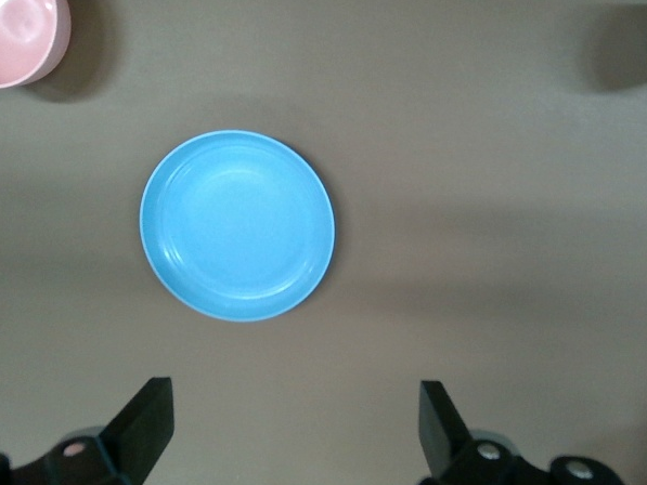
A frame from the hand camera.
- Straight-line distance, the surface at x=359, y=444 to the surface at x=438, y=450? Use cm. Answer in JSON.
- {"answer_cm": 43.2}
- the camera and the surface at x=346, y=14 more than 20 cm apart? Answer in JSON.
- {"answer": true}
- What's the camera's distance to the surface at x=129, y=299? Use cm. Answer in JSON.
- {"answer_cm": 47.6}
- What's the depth of the surface at x=28, y=76 in this frame? Use cm. Answer in JSON.
- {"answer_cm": 36.2}
- Of the surface at x=46, y=162 and the surface at x=359, y=444, is the latter farther from the camera? Answer in JSON.
- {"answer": true}
- For this image, determine the depth of the surface at x=438, y=450. Use cm. Answer in JSON.
- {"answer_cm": 12.3}
- Quick one: depth of the surface at x=287, y=362? Use cm. Answer in JSON.
- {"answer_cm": 48.8}
